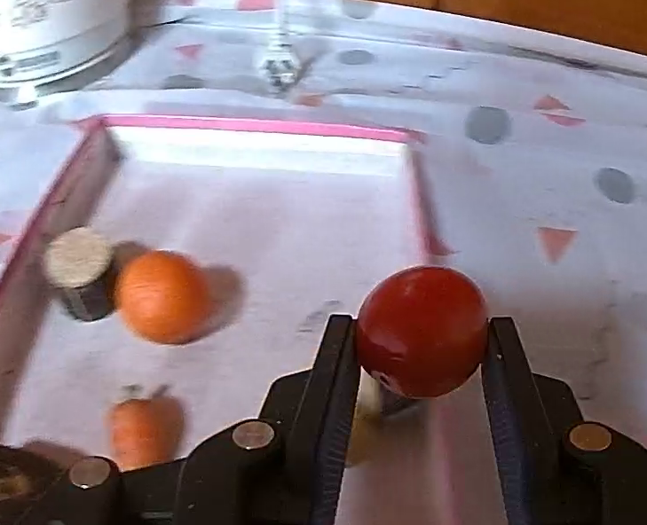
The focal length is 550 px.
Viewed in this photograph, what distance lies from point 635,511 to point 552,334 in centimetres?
19.8

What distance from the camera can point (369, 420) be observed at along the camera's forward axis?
19.9 cm

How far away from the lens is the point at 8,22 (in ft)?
1.05

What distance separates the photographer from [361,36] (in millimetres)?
437

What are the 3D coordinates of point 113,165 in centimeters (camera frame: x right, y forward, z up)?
(-12.9, 30.9, 5.4)

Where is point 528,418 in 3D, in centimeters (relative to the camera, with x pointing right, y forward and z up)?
(3.3, 8.3, -2.7)

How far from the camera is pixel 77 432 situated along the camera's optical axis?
197mm

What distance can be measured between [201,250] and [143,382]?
0.255 feet

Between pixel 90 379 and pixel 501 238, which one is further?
pixel 501 238

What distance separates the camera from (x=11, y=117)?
344 mm

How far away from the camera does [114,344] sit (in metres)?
0.23

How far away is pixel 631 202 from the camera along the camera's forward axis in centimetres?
32.1

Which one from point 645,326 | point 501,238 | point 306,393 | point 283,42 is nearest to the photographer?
point 306,393

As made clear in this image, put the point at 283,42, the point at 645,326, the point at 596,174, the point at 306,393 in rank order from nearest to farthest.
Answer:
the point at 306,393 < the point at 645,326 < the point at 596,174 < the point at 283,42

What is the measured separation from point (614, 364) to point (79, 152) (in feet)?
0.98

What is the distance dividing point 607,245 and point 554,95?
0.535 ft

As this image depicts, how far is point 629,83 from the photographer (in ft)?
1.36

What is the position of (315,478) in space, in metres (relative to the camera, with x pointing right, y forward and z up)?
(-0.002, 0.079, -0.033)

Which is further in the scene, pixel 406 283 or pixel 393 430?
pixel 393 430

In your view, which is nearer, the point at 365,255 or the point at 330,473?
the point at 330,473

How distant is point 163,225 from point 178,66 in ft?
0.59

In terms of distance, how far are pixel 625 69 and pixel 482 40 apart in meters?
0.14

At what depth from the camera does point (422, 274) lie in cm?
11.5
